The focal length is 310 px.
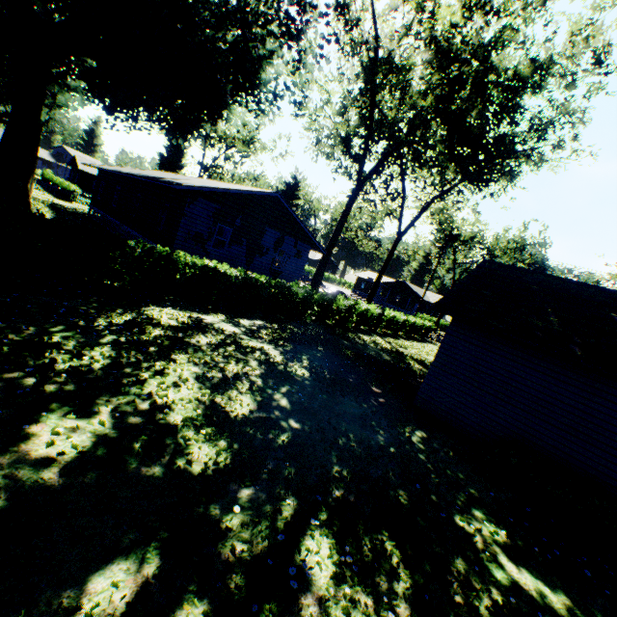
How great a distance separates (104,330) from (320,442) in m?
5.70

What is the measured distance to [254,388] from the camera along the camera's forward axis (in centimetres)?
739

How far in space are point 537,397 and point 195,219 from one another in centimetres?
1702

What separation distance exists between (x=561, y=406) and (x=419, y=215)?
20758 millimetres

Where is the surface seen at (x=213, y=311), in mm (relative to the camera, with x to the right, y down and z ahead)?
(-3898, 139, 12664)

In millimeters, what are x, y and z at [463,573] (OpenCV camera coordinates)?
(2161, 3696, 4309)

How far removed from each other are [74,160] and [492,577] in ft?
264

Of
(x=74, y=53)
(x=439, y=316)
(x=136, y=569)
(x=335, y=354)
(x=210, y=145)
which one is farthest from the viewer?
(x=439, y=316)

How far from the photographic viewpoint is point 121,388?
18.1 ft

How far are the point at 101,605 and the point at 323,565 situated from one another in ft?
7.41

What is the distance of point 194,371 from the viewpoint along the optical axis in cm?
714

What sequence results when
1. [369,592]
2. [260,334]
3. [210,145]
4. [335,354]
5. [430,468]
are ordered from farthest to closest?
[210,145] → [335,354] → [260,334] → [430,468] → [369,592]

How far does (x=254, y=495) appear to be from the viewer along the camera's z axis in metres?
4.29

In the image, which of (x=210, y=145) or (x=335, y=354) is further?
(x=210, y=145)

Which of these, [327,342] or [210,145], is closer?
[327,342]

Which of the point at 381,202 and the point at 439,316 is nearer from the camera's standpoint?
the point at 381,202

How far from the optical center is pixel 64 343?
617cm

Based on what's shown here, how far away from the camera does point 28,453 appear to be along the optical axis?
3666 millimetres

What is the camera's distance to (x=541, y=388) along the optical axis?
844 cm

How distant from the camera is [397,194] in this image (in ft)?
75.2

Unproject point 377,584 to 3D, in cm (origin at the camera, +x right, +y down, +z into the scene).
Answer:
(82, 328, 367)

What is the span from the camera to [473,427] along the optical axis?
935cm

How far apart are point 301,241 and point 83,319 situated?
17.2 meters
